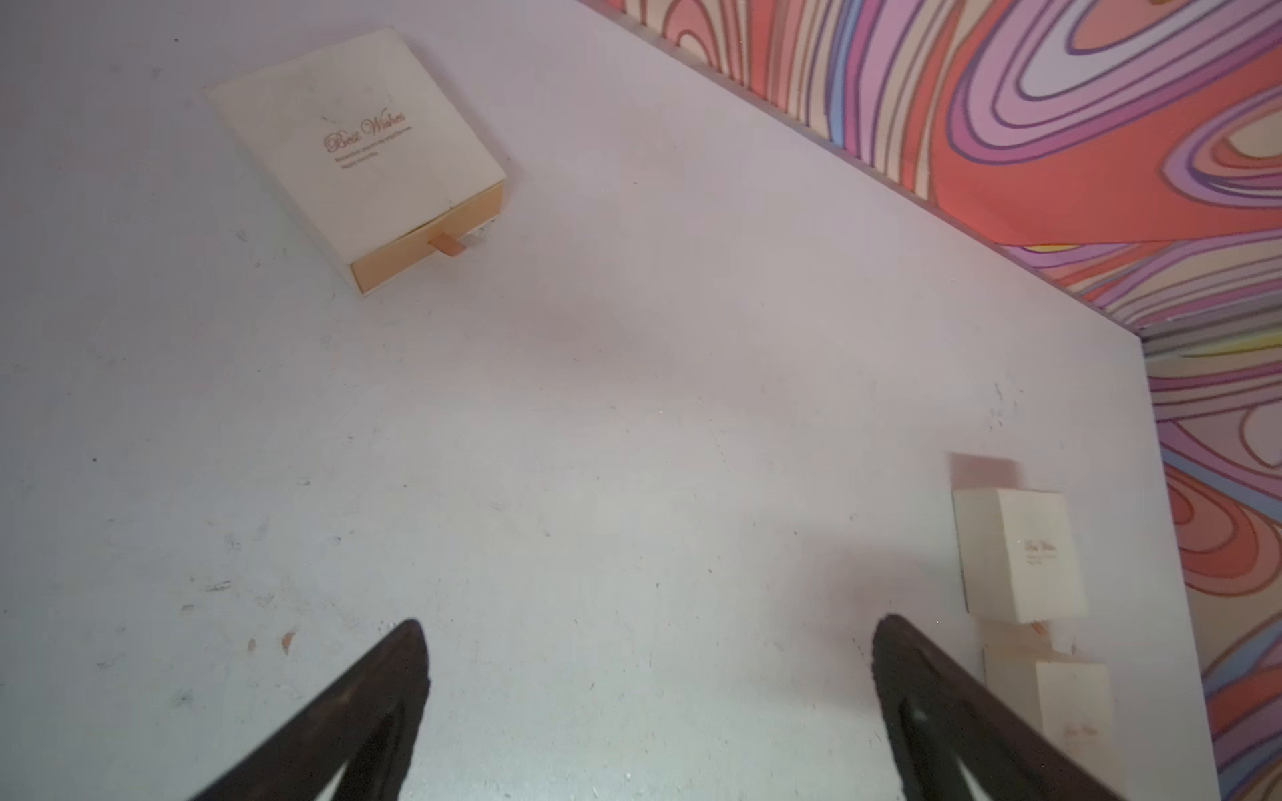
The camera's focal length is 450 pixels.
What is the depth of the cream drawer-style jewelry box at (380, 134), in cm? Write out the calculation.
Physical size: about 9.1 cm
Opposite edges: (289, 205), (439, 89)
Size in the image = sqrt((439 - 289)^2 + (205 - 89)^2) = 190 px
Depth = focal length * physical size / size in the image = 450 * 9.1 / 190 = 21.6 cm
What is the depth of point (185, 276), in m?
0.202
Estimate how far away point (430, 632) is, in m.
0.211
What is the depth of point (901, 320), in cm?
39.1
